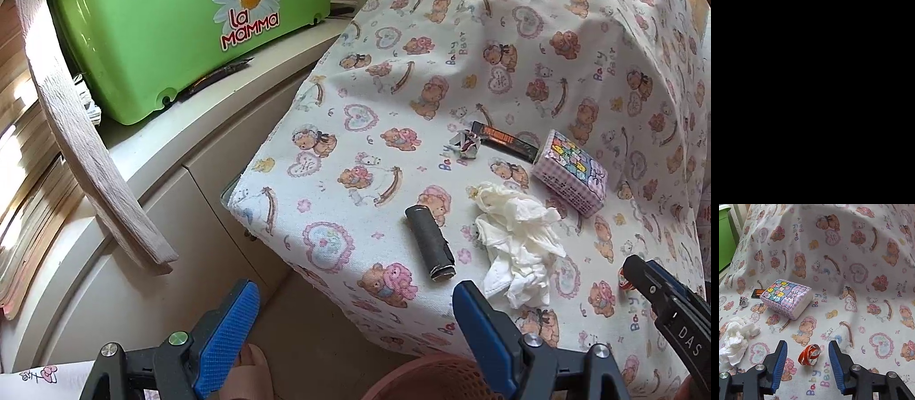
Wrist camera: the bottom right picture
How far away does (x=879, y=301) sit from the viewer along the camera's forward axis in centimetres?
19.0

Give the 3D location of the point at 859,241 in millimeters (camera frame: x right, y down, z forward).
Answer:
(69, -96, 173)

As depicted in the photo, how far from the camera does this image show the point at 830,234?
7.11 inches

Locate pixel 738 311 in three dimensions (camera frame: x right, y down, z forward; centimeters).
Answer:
(-16.0, 1.7, 21.9)

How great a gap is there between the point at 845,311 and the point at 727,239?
1.743ft

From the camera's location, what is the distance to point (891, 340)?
13.6 centimetres

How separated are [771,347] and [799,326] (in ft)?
0.166

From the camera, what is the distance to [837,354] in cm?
8.8

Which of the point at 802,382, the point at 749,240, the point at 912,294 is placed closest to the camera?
the point at 802,382

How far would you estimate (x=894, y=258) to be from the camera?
16.6cm

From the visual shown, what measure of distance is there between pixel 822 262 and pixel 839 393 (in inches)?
7.19

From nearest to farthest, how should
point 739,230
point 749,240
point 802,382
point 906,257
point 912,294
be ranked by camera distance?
point 802,382
point 906,257
point 912,294
point 749,240
point 739,230

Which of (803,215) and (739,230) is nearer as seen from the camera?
(803,215)

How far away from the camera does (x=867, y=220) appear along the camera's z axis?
0.490 feet

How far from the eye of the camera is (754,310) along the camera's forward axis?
0.705 ft

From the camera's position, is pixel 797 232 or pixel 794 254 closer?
pixel 797 232

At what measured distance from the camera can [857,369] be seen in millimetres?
70

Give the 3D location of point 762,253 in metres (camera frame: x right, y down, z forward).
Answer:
(-0.114, -0.105, 0.232)

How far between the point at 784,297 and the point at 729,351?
0.113 m

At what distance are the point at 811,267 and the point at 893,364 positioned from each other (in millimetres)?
187

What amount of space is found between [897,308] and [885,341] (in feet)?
0.224

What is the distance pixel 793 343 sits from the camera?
15.5 centimetres

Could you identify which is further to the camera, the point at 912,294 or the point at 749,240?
the point at 749,240
